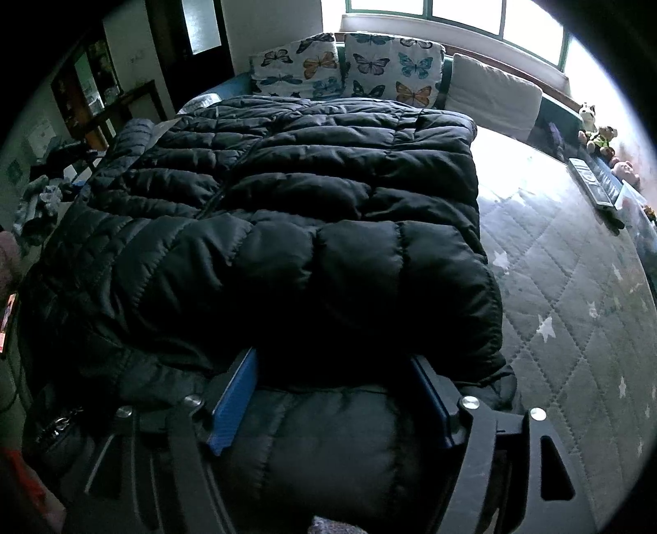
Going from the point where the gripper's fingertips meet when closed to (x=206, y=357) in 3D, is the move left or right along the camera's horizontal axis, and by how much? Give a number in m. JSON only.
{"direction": "left", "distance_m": 0.065}

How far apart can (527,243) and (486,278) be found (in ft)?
0.538

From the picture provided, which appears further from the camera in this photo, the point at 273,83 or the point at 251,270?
the point at 273,83

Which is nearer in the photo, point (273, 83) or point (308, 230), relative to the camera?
point (308, 230)

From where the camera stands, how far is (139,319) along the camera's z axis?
0.370ft

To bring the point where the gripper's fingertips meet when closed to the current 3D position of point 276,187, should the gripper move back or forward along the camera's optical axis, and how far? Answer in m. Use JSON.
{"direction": "forward", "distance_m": 0.059}

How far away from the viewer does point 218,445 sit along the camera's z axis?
6.4 cm

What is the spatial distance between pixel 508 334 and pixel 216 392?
0.192m

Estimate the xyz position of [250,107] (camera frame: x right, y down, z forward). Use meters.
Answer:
(-0.114, -0.257, 0.292)

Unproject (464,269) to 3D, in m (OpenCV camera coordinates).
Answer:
(0.060, -0.006, 0.102)

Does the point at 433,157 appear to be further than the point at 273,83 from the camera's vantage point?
No

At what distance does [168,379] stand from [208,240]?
0.248 feet

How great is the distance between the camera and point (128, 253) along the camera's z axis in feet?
0.403

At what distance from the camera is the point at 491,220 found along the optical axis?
0.217m

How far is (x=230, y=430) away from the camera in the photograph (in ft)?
0.247

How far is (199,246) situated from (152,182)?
0.554ft

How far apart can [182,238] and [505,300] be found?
0.233 m

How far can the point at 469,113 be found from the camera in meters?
1.098

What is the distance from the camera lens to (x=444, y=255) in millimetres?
105

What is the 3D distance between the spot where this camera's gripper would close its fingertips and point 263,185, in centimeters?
14.2

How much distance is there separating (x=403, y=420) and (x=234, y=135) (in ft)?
0.998

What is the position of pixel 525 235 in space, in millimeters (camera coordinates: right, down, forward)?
(206, -50, 205)

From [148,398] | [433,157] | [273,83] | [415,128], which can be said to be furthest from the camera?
[273,83]

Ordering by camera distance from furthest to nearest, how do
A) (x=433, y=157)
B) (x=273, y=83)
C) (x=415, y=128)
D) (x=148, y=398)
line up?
1. (x=273, y=83)
2. (x=415, y=128)
3. (x=433, y=157)
4. (x=148, y=398)

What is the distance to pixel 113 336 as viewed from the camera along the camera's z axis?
0.111 meters

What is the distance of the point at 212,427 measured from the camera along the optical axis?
65 mm

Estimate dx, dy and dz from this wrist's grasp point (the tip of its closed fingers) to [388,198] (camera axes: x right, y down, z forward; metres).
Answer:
(0.041, -0.097, 0.042)
